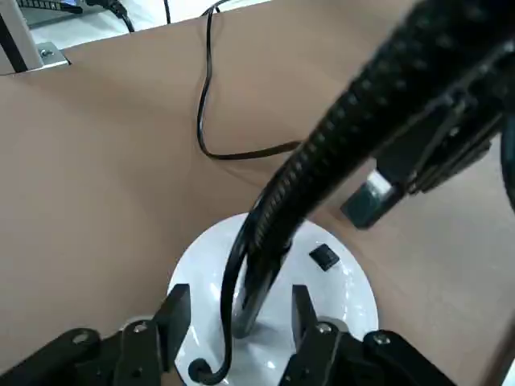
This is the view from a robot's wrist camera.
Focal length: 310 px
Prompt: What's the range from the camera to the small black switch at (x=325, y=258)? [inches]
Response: It's 8.6 inches away.

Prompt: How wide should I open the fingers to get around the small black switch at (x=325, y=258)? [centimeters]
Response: Roughly 1.6 centimeters.

